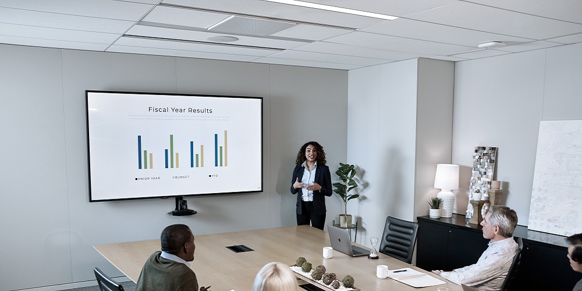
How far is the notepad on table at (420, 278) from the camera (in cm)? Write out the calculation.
Edge pixels: (387, 272), (445, 283)
Real span ≈ 41.0 cm
Span in the image = √((445 - 387)² + (283 - 272)²) = 59 px
Focal length ≈ 460 px
Depth = focal length · real span / span in the image = 460 · 41.0 / 59 = 319.7 cm
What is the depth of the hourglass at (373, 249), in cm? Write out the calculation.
Edge pixels: (373, 236), (373, 259)
Real span ≈ 17.8 cm
Span in the image = 259 - 236 = 23 px
Depth = focal length · real span / span in the image = 460 · 17.8 / 23 = 356.0 cm
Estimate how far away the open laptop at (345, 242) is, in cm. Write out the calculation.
Edge pixels: (328, 225), (363, 256)
Real span ≈ 39.5 cm
Span in the image = √((363 - 328)² + (256 - 225)²) = 47 px
Depth = focal length · real span / span in the image = 460 · 39.5 / 47 = 386.6 cm
